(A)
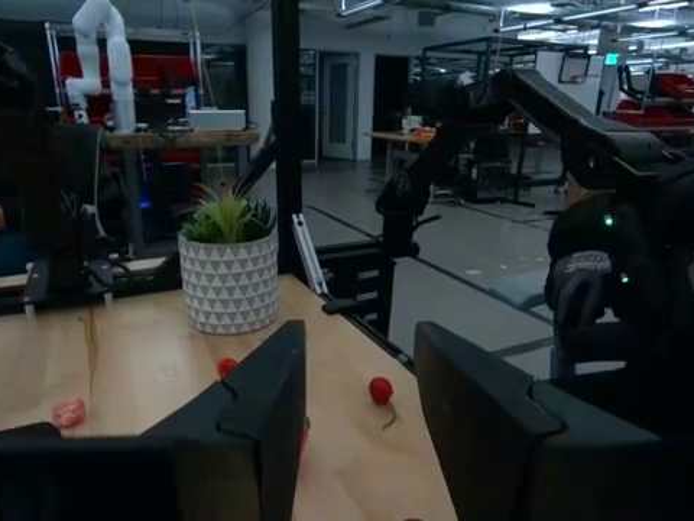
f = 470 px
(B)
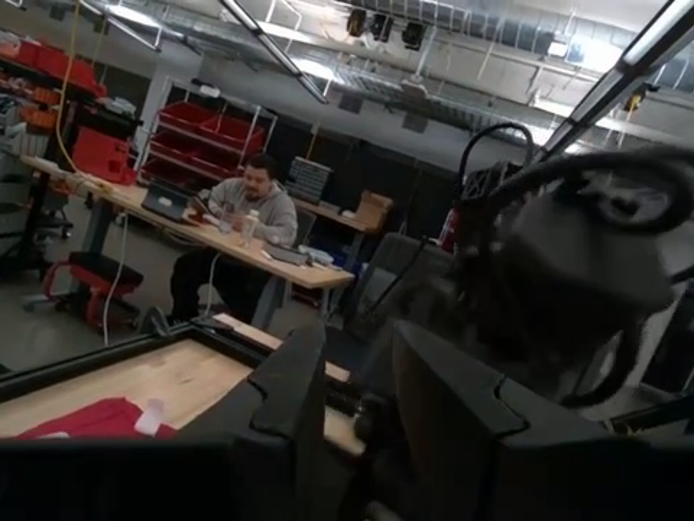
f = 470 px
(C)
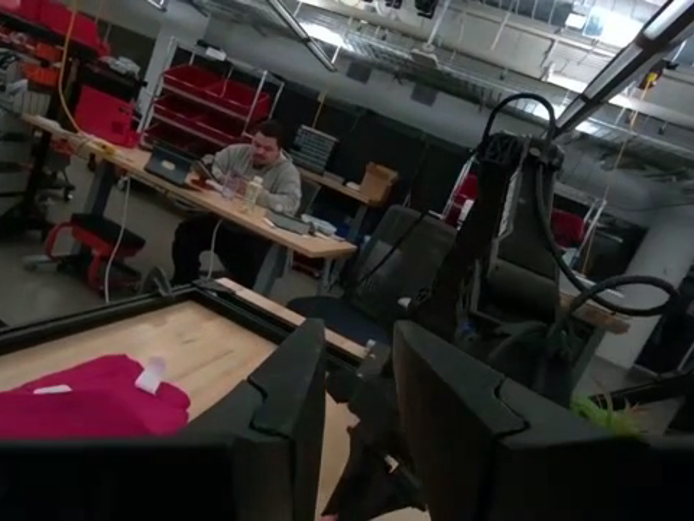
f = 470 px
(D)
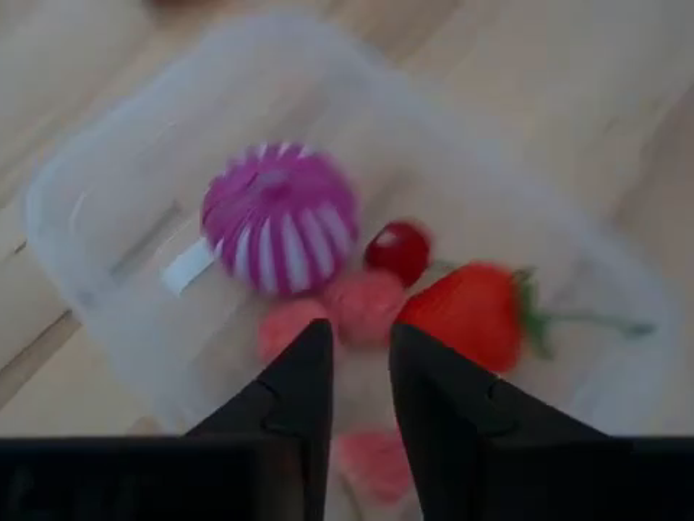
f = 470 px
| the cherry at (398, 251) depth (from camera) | 167mm |
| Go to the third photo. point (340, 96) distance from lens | 4997mm |
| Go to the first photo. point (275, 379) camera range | 74mm |
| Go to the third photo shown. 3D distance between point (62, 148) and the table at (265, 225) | 1688mm |
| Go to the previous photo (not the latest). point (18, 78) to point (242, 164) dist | 1352mm |
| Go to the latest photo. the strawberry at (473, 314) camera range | 144mm |
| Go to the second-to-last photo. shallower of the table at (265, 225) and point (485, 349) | Point (485, 349) |
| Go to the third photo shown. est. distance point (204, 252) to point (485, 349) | 2888mm |
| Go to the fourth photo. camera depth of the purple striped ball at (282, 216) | 148mm |
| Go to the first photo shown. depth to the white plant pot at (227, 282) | 592mm |
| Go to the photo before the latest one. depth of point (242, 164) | 3047mm |
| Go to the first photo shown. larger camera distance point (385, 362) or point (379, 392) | Point (385, 362) |
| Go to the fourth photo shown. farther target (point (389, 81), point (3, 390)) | Point (389, 81) |
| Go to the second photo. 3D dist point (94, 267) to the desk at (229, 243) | 1003mm |
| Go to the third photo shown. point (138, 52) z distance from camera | 4953mm |
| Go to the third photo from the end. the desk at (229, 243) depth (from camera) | 2325mm |
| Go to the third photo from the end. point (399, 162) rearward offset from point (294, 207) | 1820mm |
